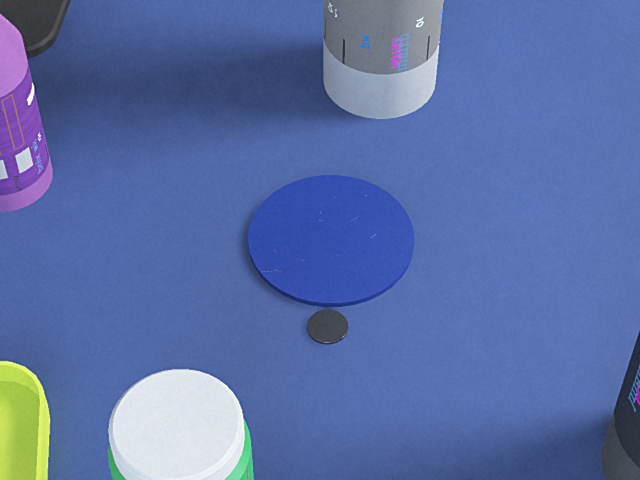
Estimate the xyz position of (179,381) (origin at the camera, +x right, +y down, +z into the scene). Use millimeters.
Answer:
(-60, 61, 562)

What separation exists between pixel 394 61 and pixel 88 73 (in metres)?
0.215

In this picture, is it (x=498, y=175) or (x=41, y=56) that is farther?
(x=41, y=56)

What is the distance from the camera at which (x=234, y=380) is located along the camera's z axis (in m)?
0.736

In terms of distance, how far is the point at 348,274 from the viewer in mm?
779

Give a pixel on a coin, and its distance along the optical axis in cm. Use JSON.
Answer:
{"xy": [327, 327], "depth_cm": 75.7}

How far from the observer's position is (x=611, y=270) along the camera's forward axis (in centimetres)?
78.6

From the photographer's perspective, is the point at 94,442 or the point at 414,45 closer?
the point at 94,442

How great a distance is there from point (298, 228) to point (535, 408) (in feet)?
0.598

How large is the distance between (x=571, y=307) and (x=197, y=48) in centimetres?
32.1

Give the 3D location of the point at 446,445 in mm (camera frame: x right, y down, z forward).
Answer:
(68, 111, 709)

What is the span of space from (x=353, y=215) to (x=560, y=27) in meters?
0.231

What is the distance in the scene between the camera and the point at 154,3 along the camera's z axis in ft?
3.083

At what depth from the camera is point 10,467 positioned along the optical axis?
697 mm

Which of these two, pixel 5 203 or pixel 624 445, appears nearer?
pixel 624 445

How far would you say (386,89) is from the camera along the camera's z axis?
84.6 cm

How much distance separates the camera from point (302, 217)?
0.807 meters

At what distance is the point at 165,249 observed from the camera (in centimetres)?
79.6
